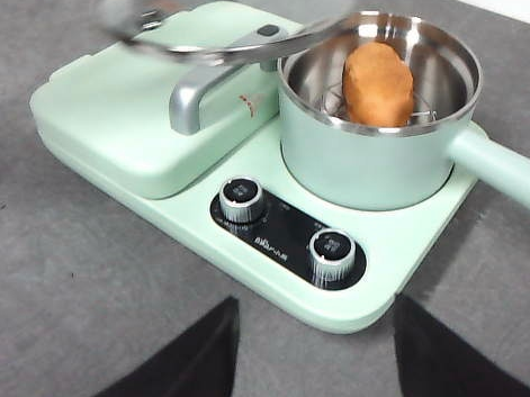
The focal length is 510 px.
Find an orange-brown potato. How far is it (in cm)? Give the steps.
Location: (376, 77)
Edges: (343, 84), (412, 84)
Size in the image = 412 - 343 = 69 px
True size ≈ 5.2 cm
Distance = focal length * true size / size in the image = 510 * 5.2 / 69 = 38.4 cm
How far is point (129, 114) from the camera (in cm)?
41.9
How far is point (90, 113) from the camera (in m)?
0.42
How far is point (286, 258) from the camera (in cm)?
36.5
